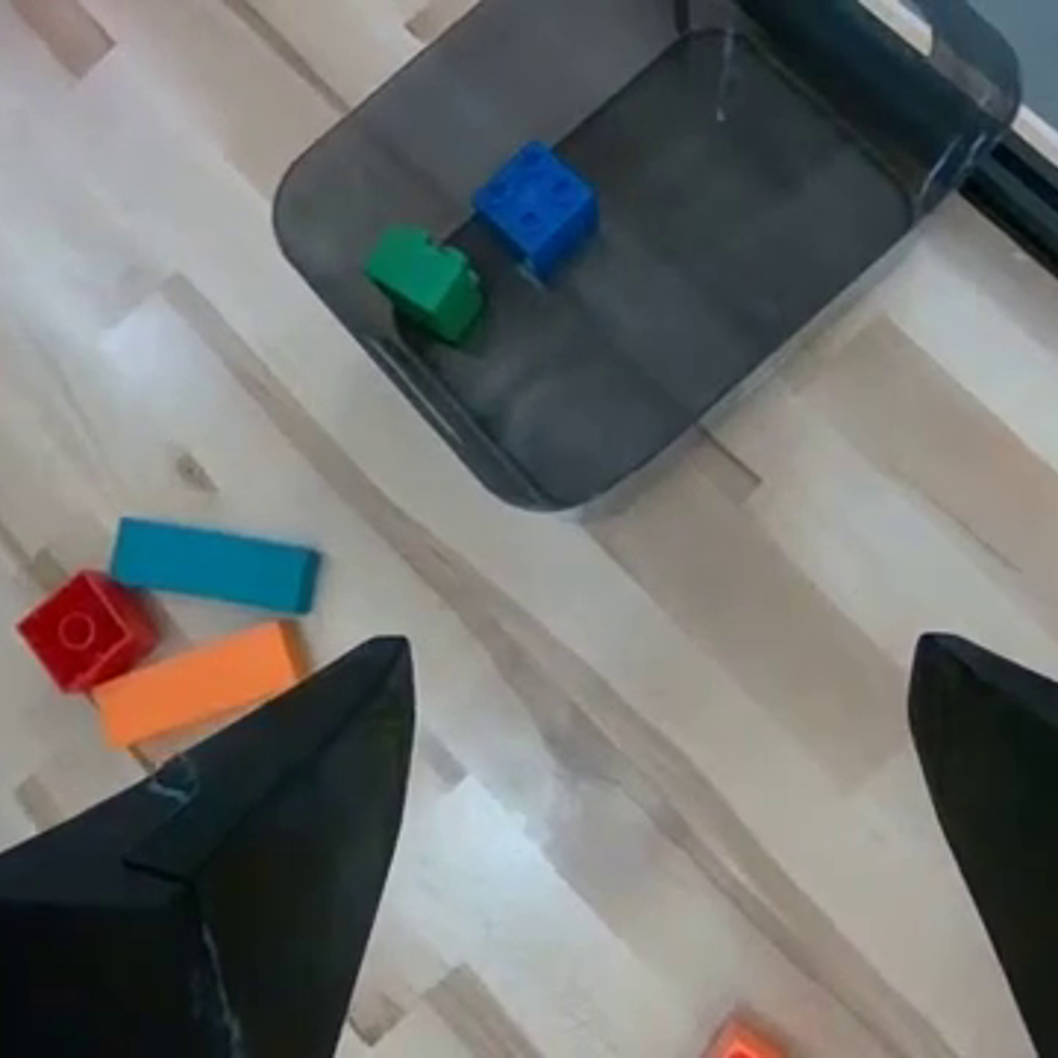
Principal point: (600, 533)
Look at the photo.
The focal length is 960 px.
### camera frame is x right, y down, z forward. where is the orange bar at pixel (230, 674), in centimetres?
(-12.8, 5.2, 33.3)

